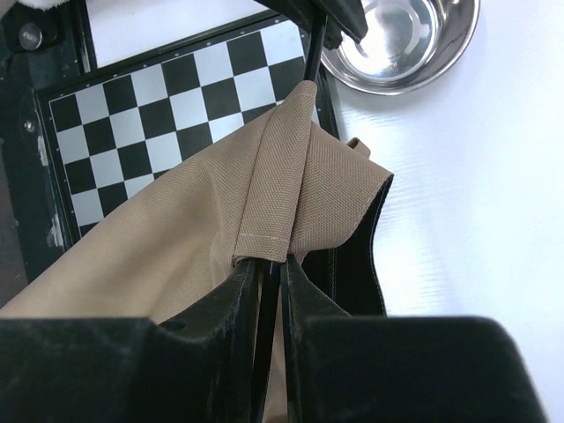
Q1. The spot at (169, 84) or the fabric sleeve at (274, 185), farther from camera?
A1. spot at (169, 84)

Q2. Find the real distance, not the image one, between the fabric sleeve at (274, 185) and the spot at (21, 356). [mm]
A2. 102

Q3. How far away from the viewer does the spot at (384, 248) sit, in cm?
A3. 34.0

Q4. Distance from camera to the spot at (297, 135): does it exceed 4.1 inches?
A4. Yes.

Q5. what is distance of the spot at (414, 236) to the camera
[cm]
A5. 33.4

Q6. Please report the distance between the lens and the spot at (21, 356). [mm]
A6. 32

